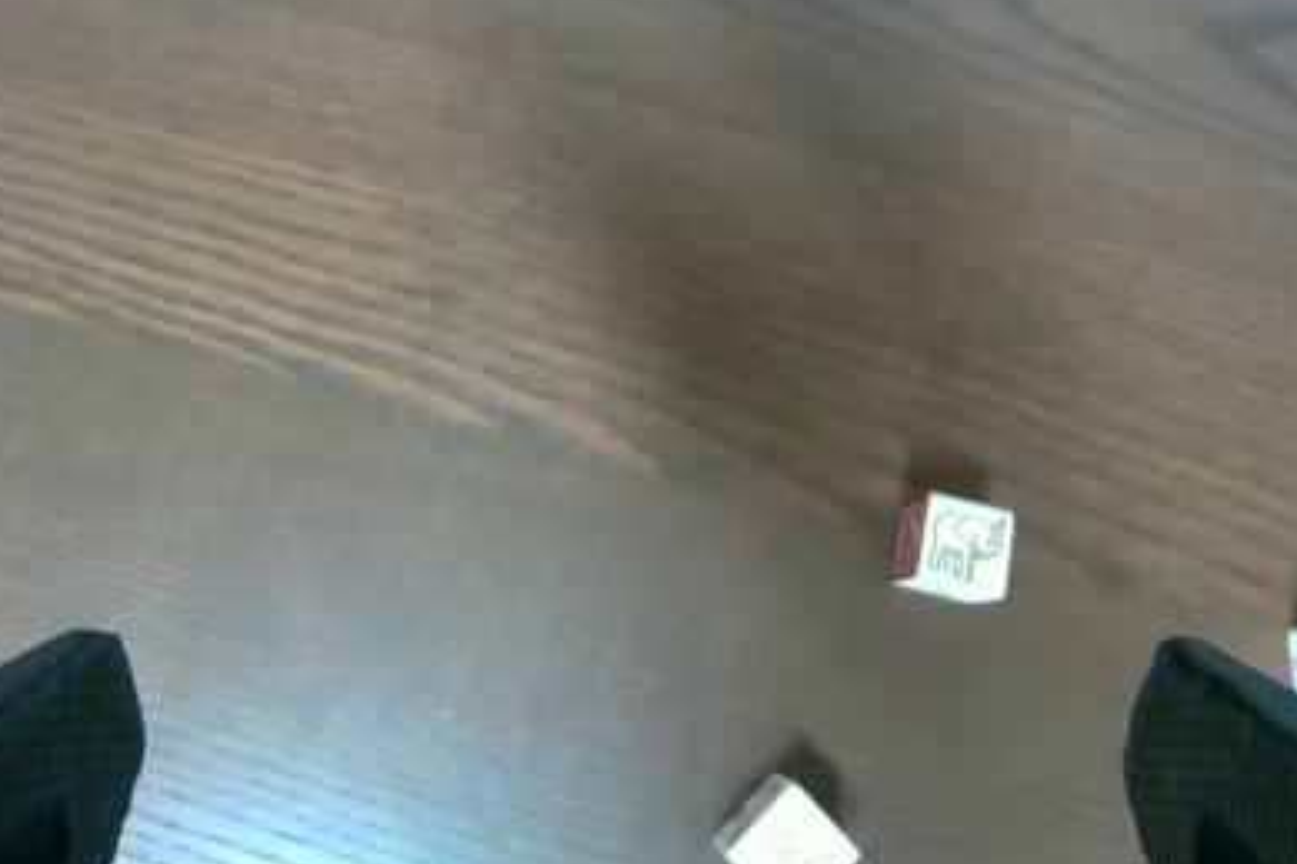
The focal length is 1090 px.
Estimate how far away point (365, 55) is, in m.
0.43
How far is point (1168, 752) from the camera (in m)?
0.09
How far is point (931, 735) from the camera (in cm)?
37.1
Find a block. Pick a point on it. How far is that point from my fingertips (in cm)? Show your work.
Where the fingertips would meet: at (613, 691), depth ≈ 9.5 cm
Block: at (955, 528), depth ≈ 36.3 cm
Ahead = object depth - fingertip depth = 36.3 - 9.5 = 26.8 cm
Right of the fingertips ≈ 11.2 cm
Down from the fingertips ≈ 4.0 cm
Straight-line distance = √(ahead² + right² + down²) = √(26.8² + 11.2² + 4.0²) = 29.3 cm
